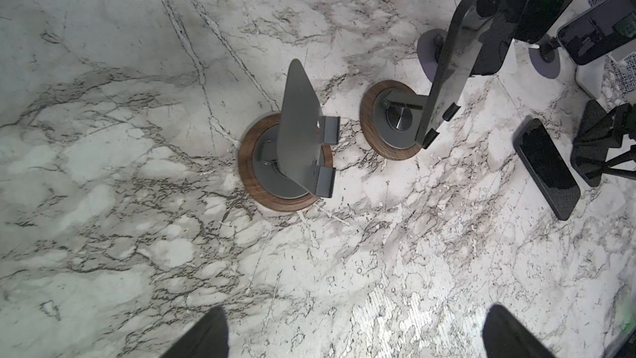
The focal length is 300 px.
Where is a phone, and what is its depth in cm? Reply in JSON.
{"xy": [536, 150], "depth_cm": 45.1}
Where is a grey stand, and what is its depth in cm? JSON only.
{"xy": [290, 169], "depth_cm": 18.4}
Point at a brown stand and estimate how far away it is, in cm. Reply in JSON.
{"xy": [260, 195], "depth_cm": 28.1}
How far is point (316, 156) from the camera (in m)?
0.249
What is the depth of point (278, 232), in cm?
28.9
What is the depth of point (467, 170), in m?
0.401
